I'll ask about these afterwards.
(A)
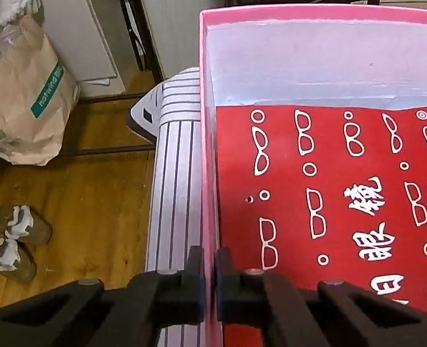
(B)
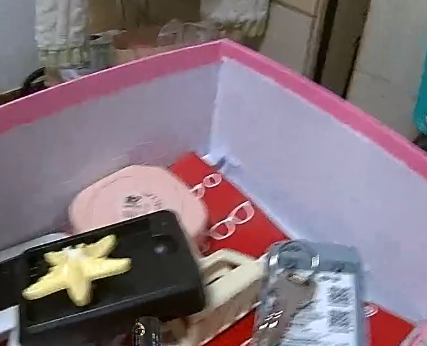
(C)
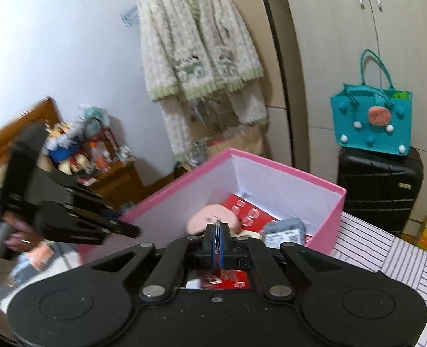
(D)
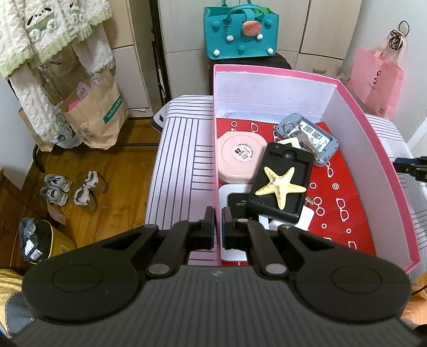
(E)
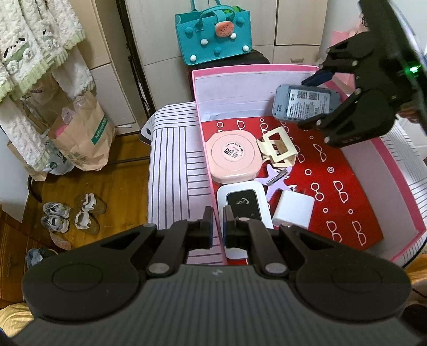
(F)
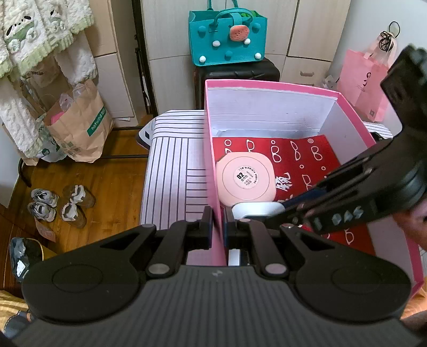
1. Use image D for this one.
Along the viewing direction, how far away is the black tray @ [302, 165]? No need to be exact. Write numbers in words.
two hundred twenty-six millimetres
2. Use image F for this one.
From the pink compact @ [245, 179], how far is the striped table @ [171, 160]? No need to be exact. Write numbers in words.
one hundred seventeen millimetres
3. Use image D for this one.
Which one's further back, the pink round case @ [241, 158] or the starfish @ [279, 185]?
the pink round case
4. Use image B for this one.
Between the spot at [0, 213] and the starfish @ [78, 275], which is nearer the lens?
the starfish @ [78, 275]
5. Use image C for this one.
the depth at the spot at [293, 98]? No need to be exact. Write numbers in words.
one thousand one hundred thirty-one millimetres
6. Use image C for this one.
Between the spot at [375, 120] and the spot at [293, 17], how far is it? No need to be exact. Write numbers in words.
five hundred sixty-five millimetres
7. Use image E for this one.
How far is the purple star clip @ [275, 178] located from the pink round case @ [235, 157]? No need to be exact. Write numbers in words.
fifty-nine millimetres
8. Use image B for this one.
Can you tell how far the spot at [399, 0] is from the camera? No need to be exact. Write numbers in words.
eight hundred sixty-four millimetres
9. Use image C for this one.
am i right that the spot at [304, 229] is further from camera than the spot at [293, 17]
nope
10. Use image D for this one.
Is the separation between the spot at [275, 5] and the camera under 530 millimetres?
nope
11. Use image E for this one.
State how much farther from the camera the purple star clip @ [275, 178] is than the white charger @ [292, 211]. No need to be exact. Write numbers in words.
thirty-seven millimetres
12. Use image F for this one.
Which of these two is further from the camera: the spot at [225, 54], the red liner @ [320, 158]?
the spot at [225, 54]
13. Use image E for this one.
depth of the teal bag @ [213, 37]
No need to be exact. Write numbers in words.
six hundred eighty-eight millimetres
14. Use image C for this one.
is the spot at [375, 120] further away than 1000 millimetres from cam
nope
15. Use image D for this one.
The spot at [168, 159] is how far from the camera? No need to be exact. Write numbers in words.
two hundred ninety-five millimetres
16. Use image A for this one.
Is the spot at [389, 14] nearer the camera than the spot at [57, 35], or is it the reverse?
the spot at [389, 14]
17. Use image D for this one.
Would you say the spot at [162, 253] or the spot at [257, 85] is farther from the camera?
the spot at [257, 85]
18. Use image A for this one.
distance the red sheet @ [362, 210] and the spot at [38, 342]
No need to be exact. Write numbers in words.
two hundred twenty millimetres
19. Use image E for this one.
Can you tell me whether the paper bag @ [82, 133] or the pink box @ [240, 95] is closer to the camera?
the pink box
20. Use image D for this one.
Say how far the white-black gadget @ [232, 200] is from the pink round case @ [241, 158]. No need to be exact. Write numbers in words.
fifty-seven millimetres
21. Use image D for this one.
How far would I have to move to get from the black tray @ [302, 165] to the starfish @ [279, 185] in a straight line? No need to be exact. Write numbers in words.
forty-five millimetres
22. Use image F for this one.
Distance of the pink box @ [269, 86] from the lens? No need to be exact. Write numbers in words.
two hundred forty-four millimetres
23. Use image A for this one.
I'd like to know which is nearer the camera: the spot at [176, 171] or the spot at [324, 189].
the spot at [324, 189]
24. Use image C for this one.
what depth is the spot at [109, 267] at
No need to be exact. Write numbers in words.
seventy millimetres
